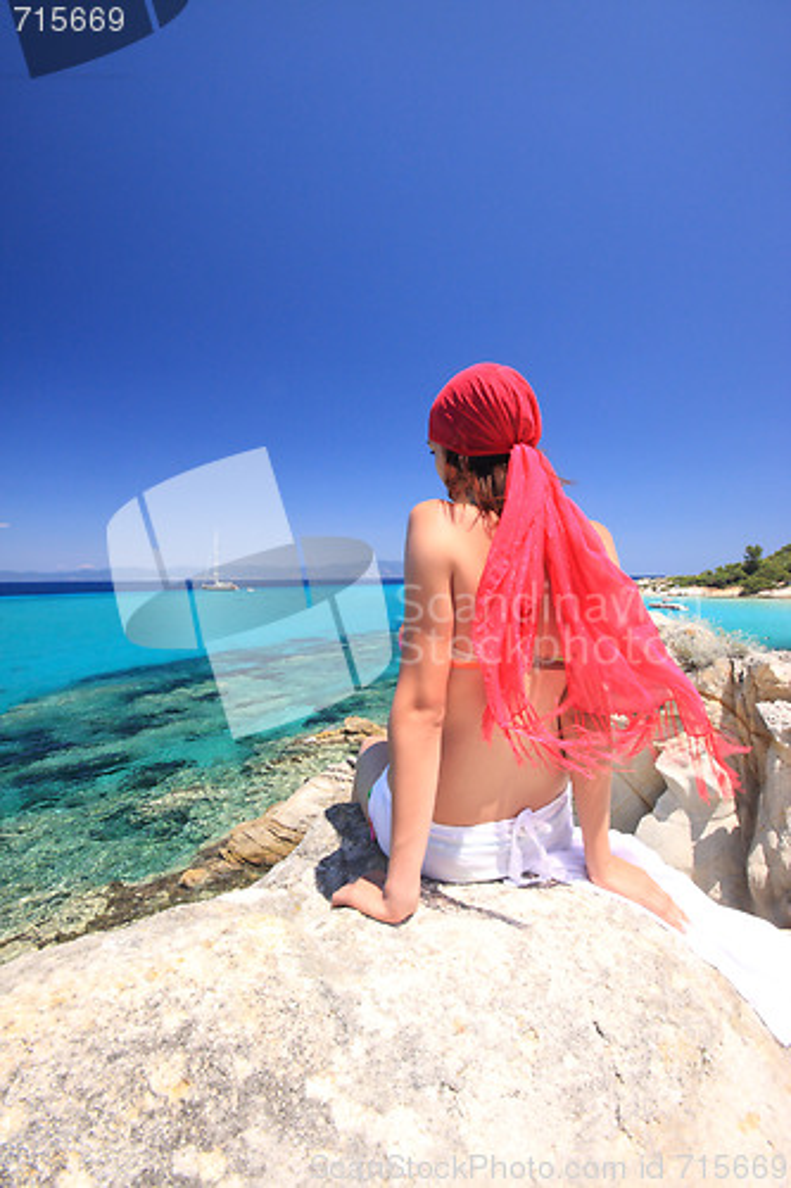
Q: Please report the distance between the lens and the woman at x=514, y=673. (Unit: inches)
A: 35.1
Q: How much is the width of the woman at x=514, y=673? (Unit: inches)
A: 18.7
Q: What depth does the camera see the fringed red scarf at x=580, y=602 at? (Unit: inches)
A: 36.4
